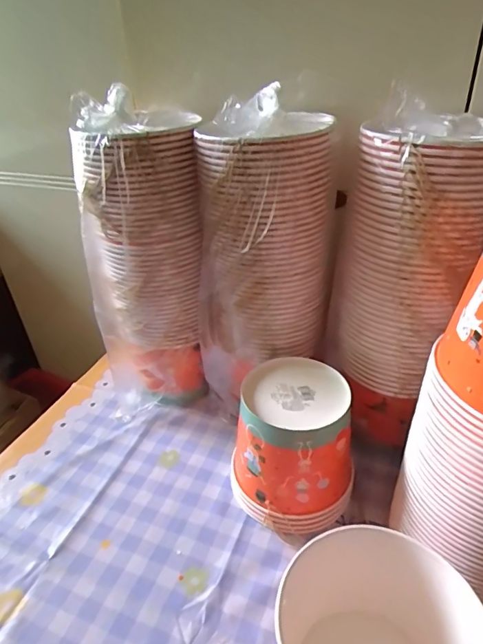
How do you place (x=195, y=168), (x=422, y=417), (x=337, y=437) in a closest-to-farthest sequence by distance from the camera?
(x=422, y=417), (x=337, y=437), (x=195, y=168)

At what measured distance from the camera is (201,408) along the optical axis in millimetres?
748

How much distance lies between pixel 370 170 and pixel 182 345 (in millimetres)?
380

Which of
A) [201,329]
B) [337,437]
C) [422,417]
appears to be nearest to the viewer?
[422,417]

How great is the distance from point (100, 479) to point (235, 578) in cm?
24.2

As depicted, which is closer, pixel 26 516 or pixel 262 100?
pixel 262 100

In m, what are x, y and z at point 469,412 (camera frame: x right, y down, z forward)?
(0.191, 0.076, 0.359)

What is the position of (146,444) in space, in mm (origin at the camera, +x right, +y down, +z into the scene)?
(-148, 193, 675)

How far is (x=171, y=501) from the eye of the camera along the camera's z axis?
1.941 ft

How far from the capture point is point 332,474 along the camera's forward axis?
1.700 ft

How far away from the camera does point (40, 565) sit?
0.518 metres

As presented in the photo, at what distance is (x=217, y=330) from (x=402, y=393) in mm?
265

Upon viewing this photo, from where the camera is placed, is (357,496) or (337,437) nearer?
(337,437)

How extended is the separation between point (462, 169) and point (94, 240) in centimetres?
46.8

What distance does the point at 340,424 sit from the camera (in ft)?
1.609

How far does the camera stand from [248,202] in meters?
0.497

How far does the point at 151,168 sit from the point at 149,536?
465 millimetres

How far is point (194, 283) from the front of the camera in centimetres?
62.9

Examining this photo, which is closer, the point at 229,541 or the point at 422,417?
the point at 422,417

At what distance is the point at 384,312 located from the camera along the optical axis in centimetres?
51.2

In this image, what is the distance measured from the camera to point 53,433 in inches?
27.43

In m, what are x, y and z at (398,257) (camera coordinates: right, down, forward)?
(0.171, -0.070, 0.471)

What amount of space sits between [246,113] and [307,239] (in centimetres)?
15.9
